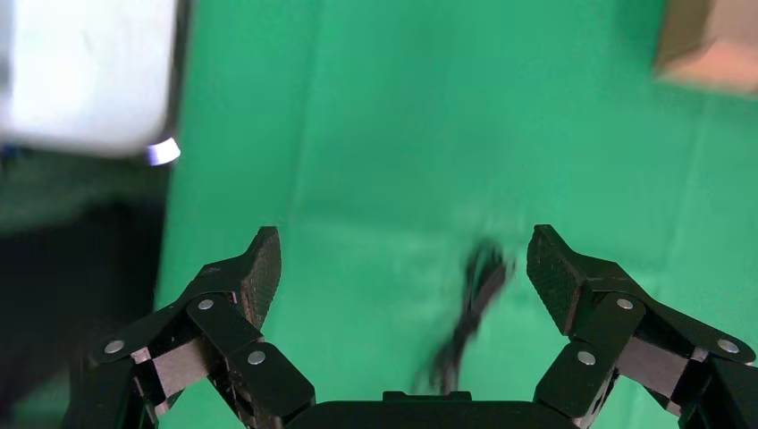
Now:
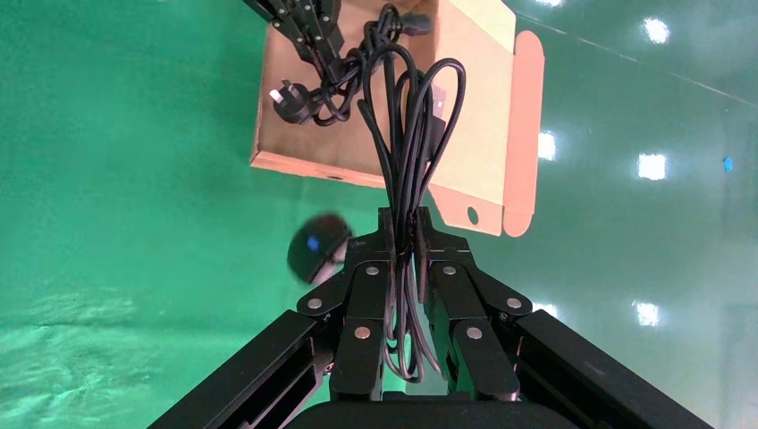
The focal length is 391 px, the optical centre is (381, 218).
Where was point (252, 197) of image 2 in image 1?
[649, 117]
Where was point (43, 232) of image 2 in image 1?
[452, 148]
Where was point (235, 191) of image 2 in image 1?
[632, 109]
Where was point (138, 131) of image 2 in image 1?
[539, 38]
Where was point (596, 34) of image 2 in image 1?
out of view
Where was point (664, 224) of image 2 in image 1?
out of view
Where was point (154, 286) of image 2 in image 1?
[546, 213]
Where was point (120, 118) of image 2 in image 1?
[522, 23]
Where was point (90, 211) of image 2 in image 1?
[493, 127]
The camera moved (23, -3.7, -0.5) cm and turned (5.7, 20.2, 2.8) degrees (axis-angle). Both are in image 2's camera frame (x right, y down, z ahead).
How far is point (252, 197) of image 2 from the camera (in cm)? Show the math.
In image 1: (649, 117)
Lens distortion: small
Corrected for the turn = (649, 117) rotated by (-5.7, -20.2, -2.8) degrees = (474, 162)
Parallax in x = 474 - 252 = 222 px
Pixels from centre = 474 - 381 = 93 px
Depth = (focal length * move right - pixels from centre * move ahead) / parallax = (391 * 23 - 93 * (-0.5)) / 222 = (8993 - (-46.5)) / 222 = 9039.5 / 222 = 40.7 cm
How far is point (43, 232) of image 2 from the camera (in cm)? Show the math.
In image 1: (452, 148)
Lens distortion: small
Corrected for the turn = (452, 148) rotated by (-5.7, -20.2, -2.8) degrees = (310, 188)
Parallax in x = 310 - 43 = 267 px
Pixels from centre = 310 - 381 = -71 px
Depth = (focal length * move right - pixels from centre * move ahead) / parallax = (391 * 23 - (-71) * (-0.5)) / 267 = (8993 - 35.5) / 267 = 8957.5 / 267 = 33.5 cm
